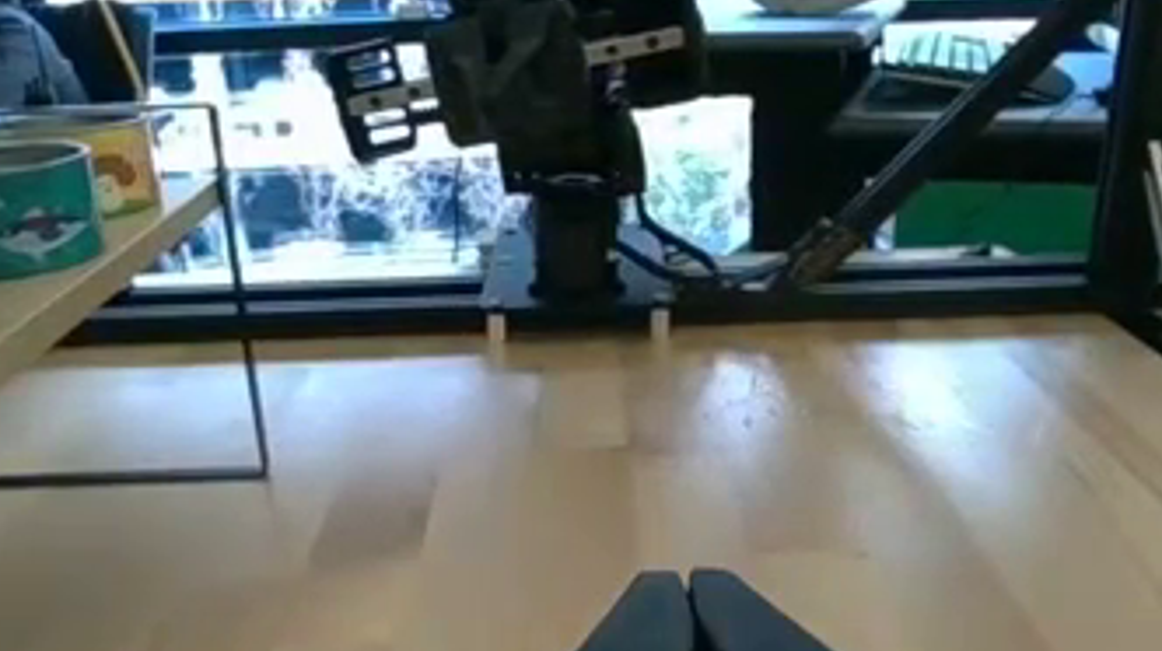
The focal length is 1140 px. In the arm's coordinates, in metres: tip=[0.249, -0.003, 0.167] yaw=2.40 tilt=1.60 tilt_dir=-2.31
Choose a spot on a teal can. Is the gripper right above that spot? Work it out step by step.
Teal can: at (19, 187)
Spot straight below the gripper: below the picture
Offset right in the picture ≈ -0.184 m
Offset up in the picture ≈ 0.259 m
Picture right, in the arm's axes = (cos(yaw), sin(yaw)) = (cos(2.40), sin(2.40)) = (-0.737, 0.675)
Picture up, in the arm's axes = (-sin(yaw), cos(yaw)) = (-0.675, -0.737)
Move = offset right × picture right + offset up × picture up = -0.184 × (-0.737, 0.675) + 0.259 × (-0.675, -0.737) = (-0.039, -0.315) m
New position = tip + move = (0.249, -0.003) + (-0.039, -0.315) = (0.210, -0.318) m
Distance to move = √((-0.039)² + (-0.315)²) = 0.317 m
Lined up (within 0.02 m)? 0.317 ≥ 0.02, so no
